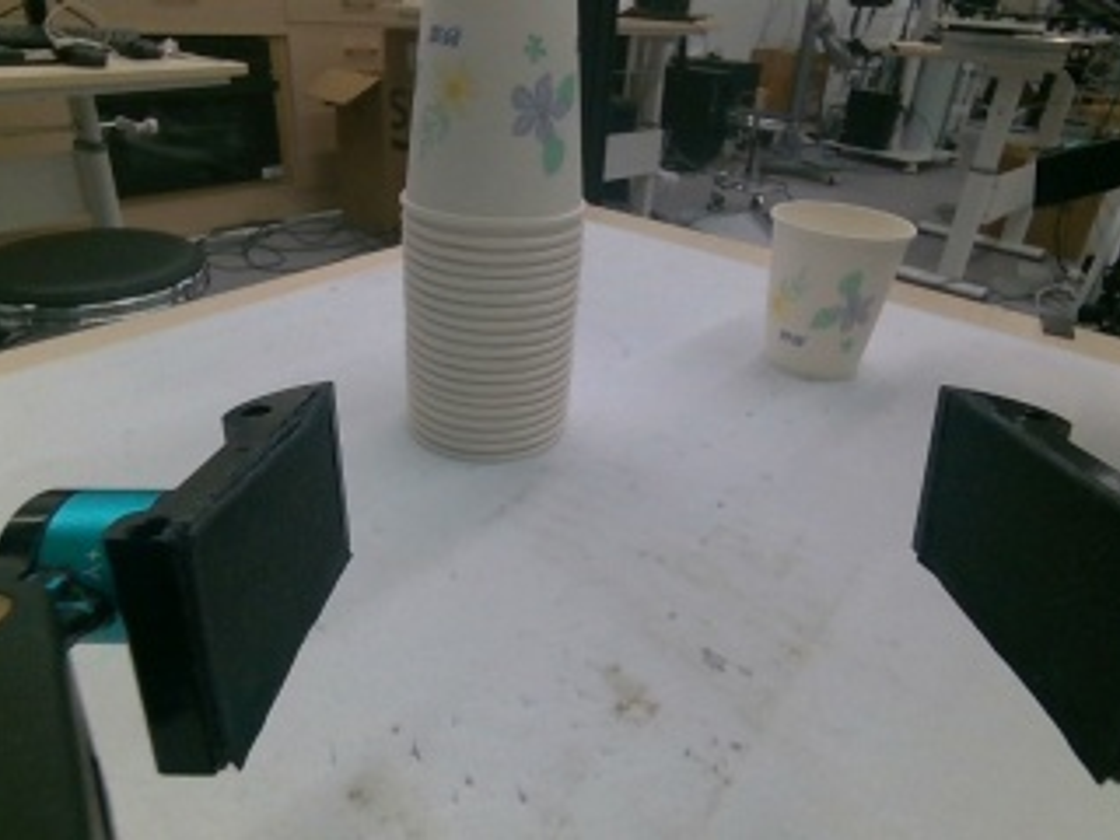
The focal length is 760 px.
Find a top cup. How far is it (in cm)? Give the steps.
Location: (495, 134)
Opposite edges: (414, 108), (579, 108)
Span in the image = 579 - 414 = 165 px
Real span ≈ 5.8 cm
Distance = focal length · real span / span in the image = 760 · 5.8 / 165 = 26.7 cm
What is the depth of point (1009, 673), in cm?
23.5
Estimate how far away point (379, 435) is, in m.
0.33
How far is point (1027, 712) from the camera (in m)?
0.22
